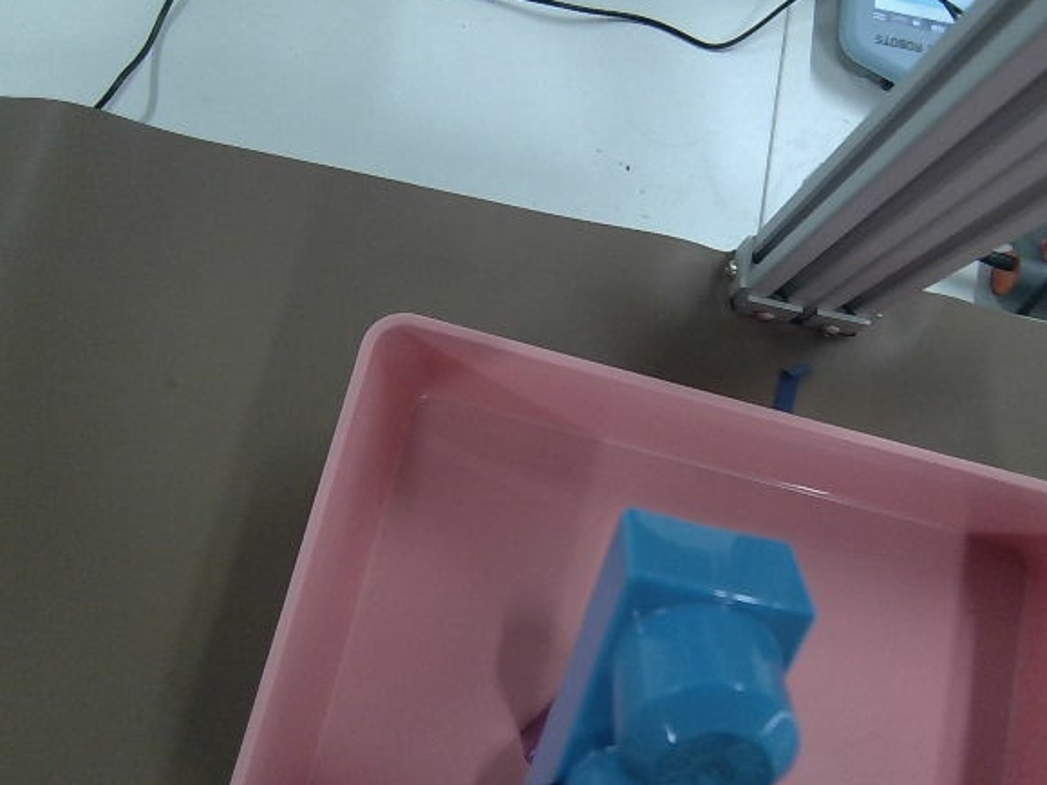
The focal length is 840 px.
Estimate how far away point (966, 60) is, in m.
0.238
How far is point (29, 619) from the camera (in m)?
0.351
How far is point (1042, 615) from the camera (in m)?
0.391
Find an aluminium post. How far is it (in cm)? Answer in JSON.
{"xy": [941, 163], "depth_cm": 25.8}
